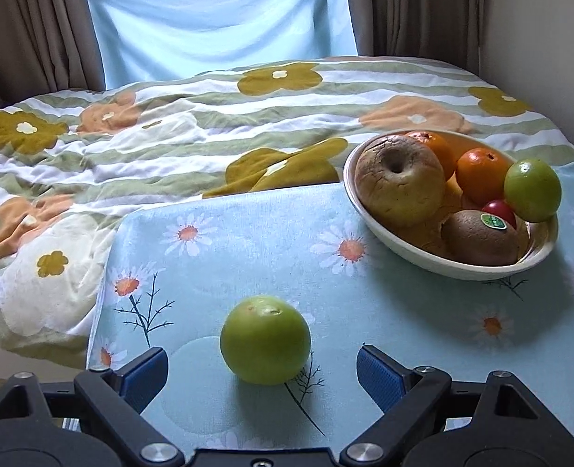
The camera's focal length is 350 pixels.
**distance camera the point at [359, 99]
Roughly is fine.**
0.92 metres.

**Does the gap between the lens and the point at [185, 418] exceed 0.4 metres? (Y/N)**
N.

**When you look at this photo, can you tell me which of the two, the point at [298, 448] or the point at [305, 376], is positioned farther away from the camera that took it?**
The point at [305, 376].

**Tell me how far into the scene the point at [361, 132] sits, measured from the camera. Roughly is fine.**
0.78 metres.

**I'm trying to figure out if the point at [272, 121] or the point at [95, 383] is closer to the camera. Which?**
The point at [95, 383].

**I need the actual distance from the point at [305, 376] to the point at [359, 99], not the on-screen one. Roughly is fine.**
0.87 metres.

